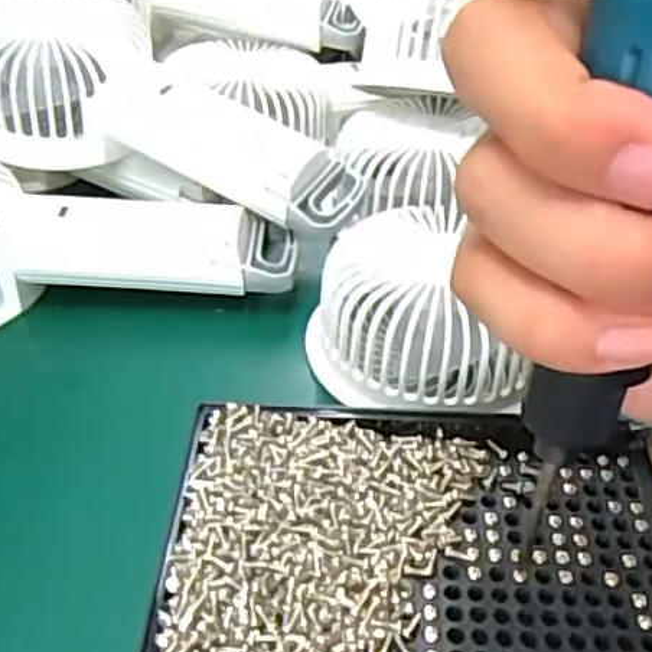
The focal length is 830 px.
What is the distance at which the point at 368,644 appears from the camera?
0.641 feet

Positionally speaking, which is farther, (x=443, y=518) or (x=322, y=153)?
(x=322, y=153)

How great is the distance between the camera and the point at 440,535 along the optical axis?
22.2 centimetres

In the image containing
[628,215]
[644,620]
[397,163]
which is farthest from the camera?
[397,163]

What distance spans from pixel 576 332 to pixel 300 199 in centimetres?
17.8

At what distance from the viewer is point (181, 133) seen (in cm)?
32.6

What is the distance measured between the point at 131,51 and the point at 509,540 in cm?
23.8

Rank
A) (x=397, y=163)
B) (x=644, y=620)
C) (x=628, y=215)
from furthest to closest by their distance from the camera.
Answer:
(x=397, y=163) → (x=644, y=620) → (x=628, y=215)

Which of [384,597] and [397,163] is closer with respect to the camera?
[384,597]

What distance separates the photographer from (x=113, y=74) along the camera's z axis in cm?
32.7

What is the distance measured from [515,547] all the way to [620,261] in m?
0.11

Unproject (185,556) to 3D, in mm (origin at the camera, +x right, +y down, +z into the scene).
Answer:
(-35, 58, 208)

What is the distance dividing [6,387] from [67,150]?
3.94 inches

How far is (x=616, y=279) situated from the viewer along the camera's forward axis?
0.14 meters

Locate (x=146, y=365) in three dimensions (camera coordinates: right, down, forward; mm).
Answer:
(-65, 15, 304)

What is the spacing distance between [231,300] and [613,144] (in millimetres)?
200

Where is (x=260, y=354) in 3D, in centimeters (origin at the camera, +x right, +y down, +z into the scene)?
(-2.4, 1.0, 30.7)

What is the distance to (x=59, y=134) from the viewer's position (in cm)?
33.3

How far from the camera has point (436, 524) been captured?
0.735ft

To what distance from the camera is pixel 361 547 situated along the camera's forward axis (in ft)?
0.70

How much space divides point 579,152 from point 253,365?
0.18 metres

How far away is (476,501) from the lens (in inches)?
9.16

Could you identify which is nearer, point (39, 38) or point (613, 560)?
point (613, 560)
